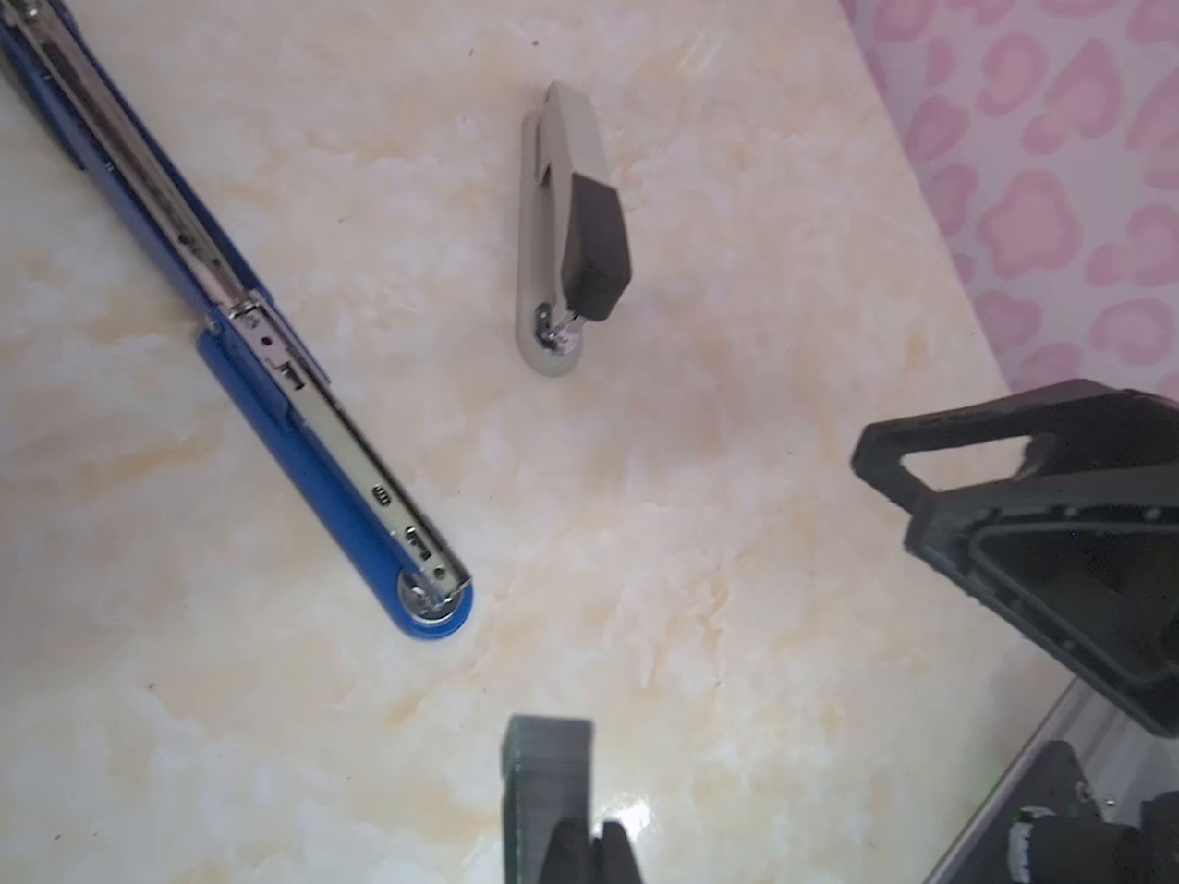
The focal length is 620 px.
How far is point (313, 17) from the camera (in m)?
0.32
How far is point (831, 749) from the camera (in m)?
0.37
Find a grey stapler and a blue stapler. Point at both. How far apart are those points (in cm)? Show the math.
Grey stapler: at (574, 274), depth ≈ 28.7 cm
Blue stapler: at (278, 385), depth ≈ 24.3 cm
Difference in the image plane ≈ 12.7 cm
Depth difference = 28.7 − 24.3 = 4.4 cm
Distance = √(difference in the image plane² + depth difference²) = √(12.7² + 4.4²) = 13.4 cm
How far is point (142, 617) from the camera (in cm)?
22.4
